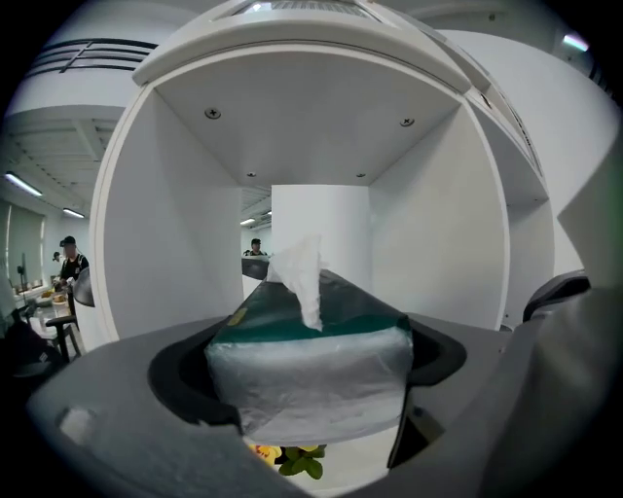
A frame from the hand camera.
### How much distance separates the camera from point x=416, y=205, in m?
0.156 m.

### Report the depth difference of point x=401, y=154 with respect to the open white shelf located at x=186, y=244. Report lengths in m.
0.044 m, approximately.

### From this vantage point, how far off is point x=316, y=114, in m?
Around 0.108 m.

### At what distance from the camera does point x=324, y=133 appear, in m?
The camera is 0.136 m from point x=324, y=133.

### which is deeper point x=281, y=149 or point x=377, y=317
Point x=281, y=149, by depth.

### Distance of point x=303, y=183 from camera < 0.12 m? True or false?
false

